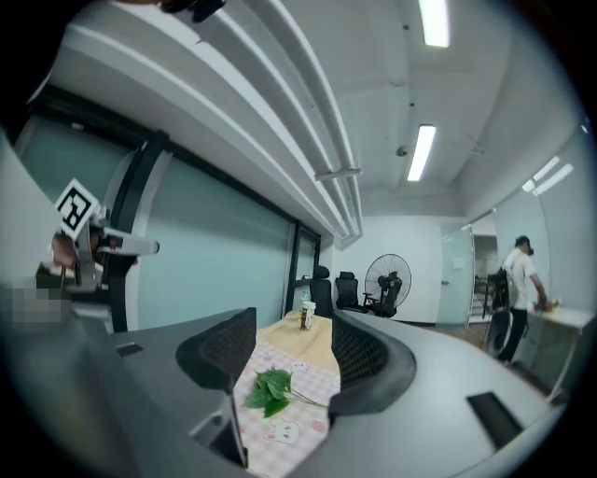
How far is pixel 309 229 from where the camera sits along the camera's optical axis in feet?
7.052

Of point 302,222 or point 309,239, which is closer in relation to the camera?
point 302,222

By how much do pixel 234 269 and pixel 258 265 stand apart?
289 mm

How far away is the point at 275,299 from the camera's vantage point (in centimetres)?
157.8

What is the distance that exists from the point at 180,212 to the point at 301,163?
987 millimetres

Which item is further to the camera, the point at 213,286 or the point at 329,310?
the point at 329,310

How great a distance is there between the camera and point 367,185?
3186mm

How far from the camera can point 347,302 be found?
8.549ft

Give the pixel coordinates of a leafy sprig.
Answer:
[269, 389]

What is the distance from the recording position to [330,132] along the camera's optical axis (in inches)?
29.29

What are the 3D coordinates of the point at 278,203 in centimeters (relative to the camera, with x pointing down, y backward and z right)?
(-35.2, -141.3, -20.4)

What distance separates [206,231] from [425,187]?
422.8 cm

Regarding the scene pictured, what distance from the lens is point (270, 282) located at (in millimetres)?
1497

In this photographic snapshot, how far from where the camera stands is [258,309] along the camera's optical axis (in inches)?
52.21

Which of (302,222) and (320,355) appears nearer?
(320,355)

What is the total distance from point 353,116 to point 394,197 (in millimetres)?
2217

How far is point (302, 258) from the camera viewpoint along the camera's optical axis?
213.0cm

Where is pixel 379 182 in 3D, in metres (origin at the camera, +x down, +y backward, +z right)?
(-1.334, -2.975, 1.934)
